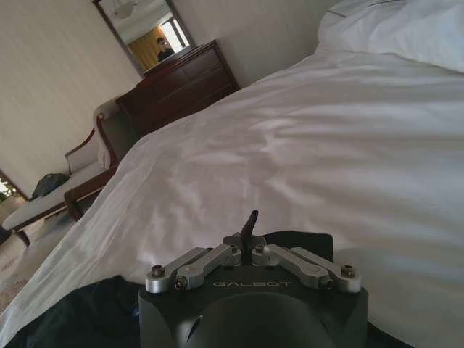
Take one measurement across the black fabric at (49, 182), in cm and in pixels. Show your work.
True span ~ 44.4 cm
Endpoints: (32, 194), (62, 174)
Span in the image = sqrt((62 - 32)**2 + (194 - 174)**2) = 36 px
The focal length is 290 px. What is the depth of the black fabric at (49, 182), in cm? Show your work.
Depth = focal length * true span / span in the image = 290 * 44.4 / 36 = 357.7 cm
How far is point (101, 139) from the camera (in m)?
2.747
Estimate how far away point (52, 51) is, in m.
3.081
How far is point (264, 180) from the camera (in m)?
0.510
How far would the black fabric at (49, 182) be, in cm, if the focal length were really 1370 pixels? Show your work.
Depth = focal length * true span / span in the image = 1370 * 44.4 / 36 = 1689.7 cm
